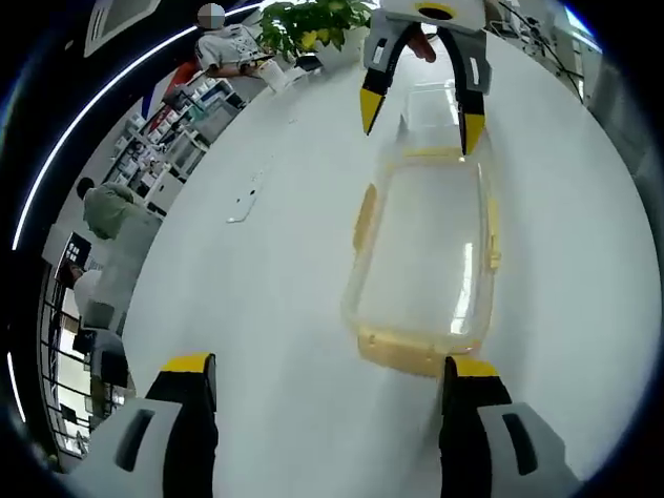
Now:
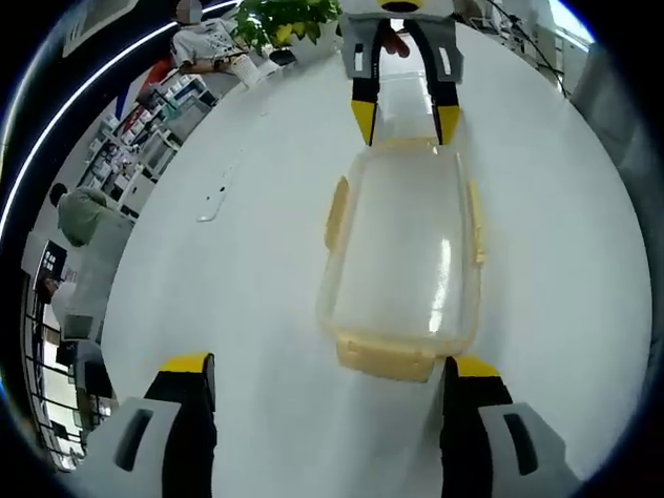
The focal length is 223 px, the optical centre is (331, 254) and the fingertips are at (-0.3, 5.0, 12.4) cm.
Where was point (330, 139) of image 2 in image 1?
[358, 147]
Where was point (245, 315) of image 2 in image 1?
[270, 314]
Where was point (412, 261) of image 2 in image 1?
[433, 264]
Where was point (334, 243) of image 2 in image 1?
[361, 243]
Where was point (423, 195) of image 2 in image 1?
[446, 203]
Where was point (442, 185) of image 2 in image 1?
[464, 193]
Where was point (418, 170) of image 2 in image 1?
[442, 179]
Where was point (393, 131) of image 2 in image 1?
[420, 142]
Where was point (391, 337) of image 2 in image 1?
[408, 333]
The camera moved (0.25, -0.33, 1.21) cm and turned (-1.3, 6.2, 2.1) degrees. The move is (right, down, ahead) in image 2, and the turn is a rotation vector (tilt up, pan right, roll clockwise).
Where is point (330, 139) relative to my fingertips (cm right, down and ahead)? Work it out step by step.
In image 1: (358, 147)
Lens distortion: small
Without the rotation = (358, 147) rotated by (1.3, -6.2, -2.1) degrees = (330, 141)
Shift in y = 141 - 139 = 2 px, too small to triangulate
Depth ≈ 24.9 cm
Right of the camera ≈ -0.1 cm
Down from the camera ≈ -14.2 cm
Offset = (right, down, depth) - fingertips = (-0.1, -14.2, 24.9) - (-0.3, 5.0, 12.4) = (0.2, -19.2, 12.5) cm
Is that point where the fingertips would close? no
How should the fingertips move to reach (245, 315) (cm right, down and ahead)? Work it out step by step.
In image 1: (270, 314)
Lens distortion: small
Without the rotation = (270, 314) rotated by (1.3, -6.2, -2.1) degrees = (246, 313)
Shift in y = 313 - 315 = -2 px, too small to triangulate
Depth ≈ 18.9 cm
Right of the camera ≈ -7.9 cm
Down from the camera ≈ 5.6 cm
Offset = (right, down, depth) - fingertips = (-7.9, 5.6, 18.9) - (-0.3, 5.0, 12.4) = (-7.6, 0.6, 6.5) cm
Is that point where the fingertips would close? no
